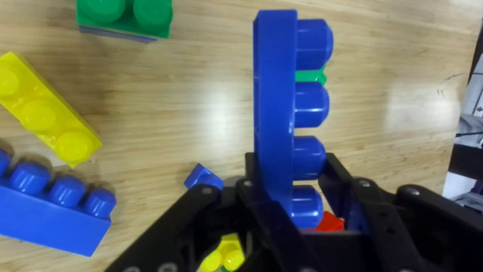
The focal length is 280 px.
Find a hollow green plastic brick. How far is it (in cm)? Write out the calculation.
Pixel: (141, 17)
Edge pixels: (76, 18), (171, 18)
Size in the image = 171 - 76 = 95 px
Actual size ~ 6.2 cm
Depth = focal length * actual size / size in the image = 280 * 6.2 / 95 = 18.3 cm
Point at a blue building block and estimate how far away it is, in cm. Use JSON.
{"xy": [56, 217], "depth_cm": 24.4}
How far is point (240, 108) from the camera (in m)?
0.35
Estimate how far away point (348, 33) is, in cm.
40.8
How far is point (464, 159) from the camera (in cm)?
72.8
